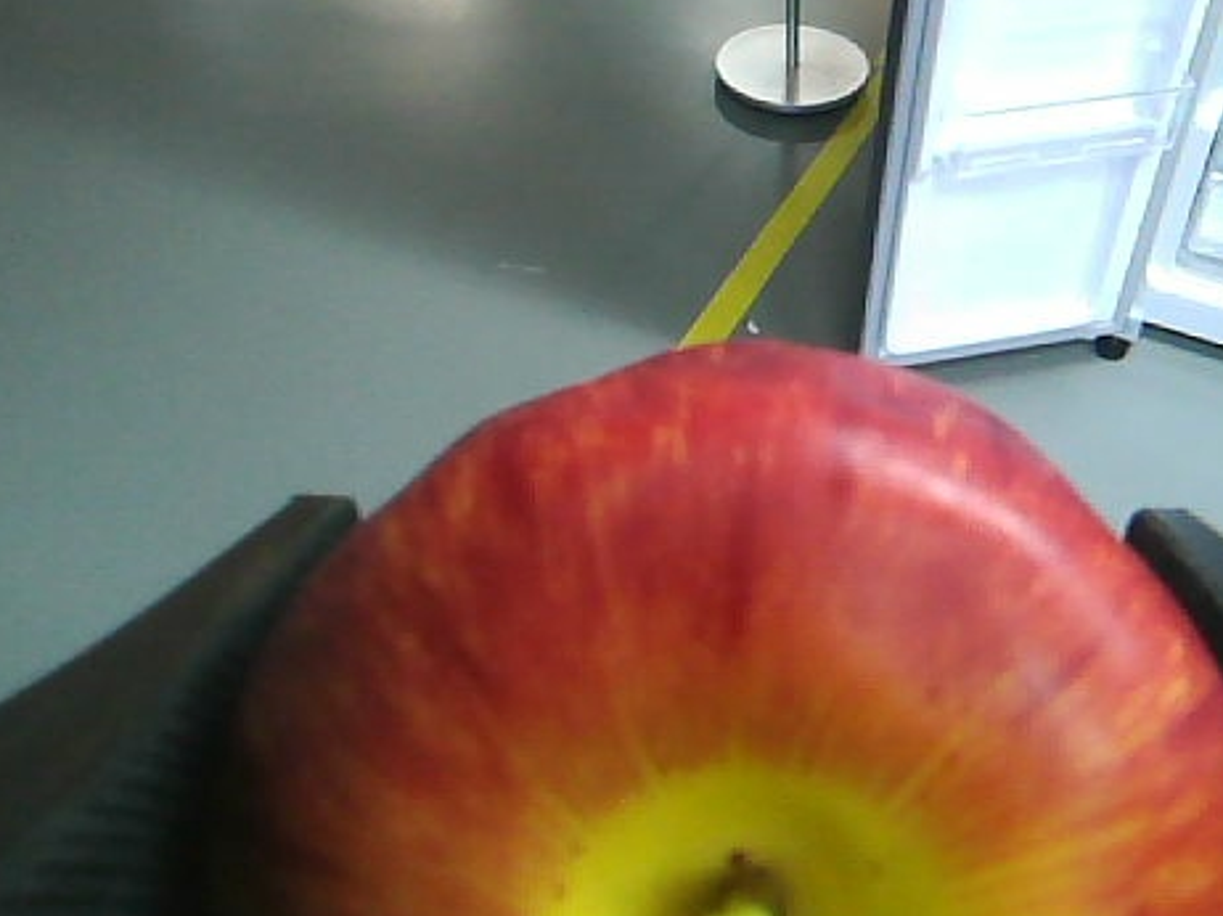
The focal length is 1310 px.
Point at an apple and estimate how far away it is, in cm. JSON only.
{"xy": [742, 644], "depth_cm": 8.2}
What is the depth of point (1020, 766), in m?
0.082
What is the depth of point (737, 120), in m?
2.231
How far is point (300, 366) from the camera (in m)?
1.719
